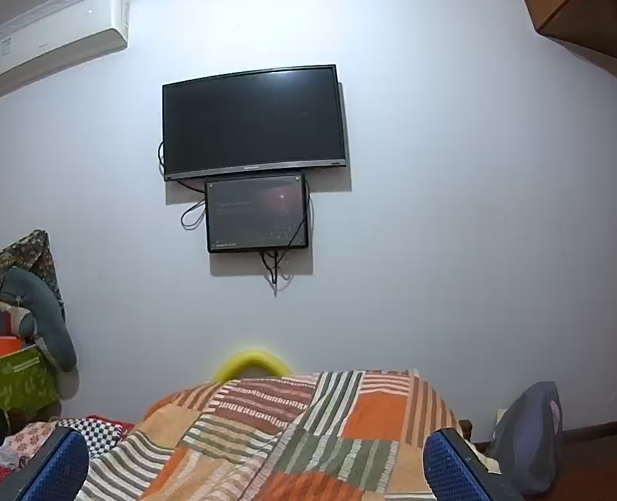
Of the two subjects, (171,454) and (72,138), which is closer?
(171,454)

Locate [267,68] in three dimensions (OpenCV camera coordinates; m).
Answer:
(-0.143, -0.762, 1.527)

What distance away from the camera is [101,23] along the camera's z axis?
1482mm

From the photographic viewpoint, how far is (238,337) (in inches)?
62.76

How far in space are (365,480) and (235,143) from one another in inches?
51.26

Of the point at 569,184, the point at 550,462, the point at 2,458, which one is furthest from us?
the point at 569,184

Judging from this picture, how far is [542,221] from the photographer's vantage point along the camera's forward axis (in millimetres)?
1554

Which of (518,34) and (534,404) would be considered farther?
(518,34)

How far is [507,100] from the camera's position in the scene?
1.560 meters

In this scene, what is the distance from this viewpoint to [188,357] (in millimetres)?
1601

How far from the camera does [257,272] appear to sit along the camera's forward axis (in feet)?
5.228

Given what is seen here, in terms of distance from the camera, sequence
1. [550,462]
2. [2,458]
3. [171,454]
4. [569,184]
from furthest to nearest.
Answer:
[569,184]
[550,462]
[2,458]
[171,454]

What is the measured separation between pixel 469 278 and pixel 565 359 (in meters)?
0.663

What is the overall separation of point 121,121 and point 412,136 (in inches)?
49.95

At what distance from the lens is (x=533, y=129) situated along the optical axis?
155.6cm

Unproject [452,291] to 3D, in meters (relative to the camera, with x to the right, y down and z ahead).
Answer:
(0.597, 0.150, 1.565)

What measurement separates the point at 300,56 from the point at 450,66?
655 mm

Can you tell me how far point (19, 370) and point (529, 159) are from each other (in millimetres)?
2405

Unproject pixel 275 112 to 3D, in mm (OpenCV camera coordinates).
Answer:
(-116, -553, 1523)

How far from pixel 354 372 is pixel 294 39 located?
4.608 feet

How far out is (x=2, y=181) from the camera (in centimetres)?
163.9

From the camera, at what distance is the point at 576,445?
5.009ft

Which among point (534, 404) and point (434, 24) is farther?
point (434, 24)
